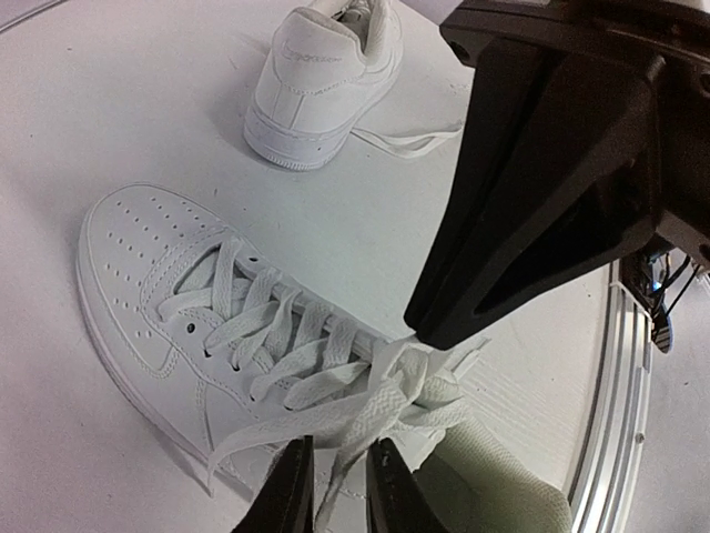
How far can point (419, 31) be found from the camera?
47.4cm

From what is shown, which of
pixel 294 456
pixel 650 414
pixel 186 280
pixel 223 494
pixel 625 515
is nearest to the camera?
pixel 294 456

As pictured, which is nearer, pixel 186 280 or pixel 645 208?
pixel 645 208

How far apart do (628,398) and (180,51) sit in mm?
567

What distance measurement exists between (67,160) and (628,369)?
0.550 metres

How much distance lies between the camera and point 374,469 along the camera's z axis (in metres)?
0.074

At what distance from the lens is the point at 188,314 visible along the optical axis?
0.141 m

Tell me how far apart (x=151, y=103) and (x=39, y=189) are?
112 millimetres

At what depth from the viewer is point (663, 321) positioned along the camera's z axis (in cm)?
38.0

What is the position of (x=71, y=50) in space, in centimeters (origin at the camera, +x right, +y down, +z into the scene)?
(-25.8, -19.7, 25.2)

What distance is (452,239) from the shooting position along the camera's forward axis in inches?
3.44

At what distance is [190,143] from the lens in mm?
256

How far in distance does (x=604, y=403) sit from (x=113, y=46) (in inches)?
22.74

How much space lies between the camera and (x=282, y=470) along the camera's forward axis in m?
0.072

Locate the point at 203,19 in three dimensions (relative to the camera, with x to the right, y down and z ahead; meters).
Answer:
(-0.151, -0.255, 0.326)

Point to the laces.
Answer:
(332, 383)

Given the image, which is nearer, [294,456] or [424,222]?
[294,456]

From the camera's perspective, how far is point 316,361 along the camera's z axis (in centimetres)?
12.4
